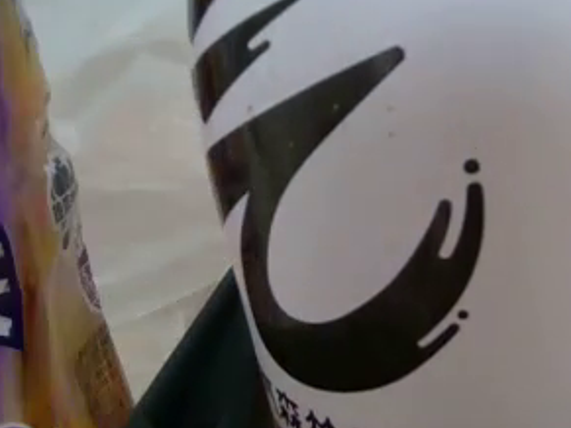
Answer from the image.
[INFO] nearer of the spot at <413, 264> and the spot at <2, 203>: spot at <413, 264>
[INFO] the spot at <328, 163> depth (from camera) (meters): 0.06
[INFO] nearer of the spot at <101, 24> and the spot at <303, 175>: spot at <303, 175>
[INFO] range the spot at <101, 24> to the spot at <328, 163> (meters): 0.15
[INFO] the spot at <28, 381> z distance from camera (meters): 0.12
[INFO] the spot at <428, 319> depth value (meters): 0.06
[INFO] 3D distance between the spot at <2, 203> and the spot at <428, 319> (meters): 0.08
